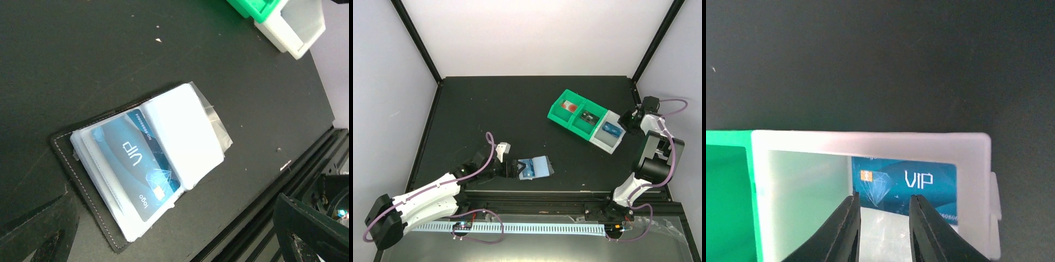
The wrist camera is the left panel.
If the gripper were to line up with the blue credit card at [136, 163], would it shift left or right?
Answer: left
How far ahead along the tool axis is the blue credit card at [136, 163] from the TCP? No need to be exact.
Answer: roughly 3 inches
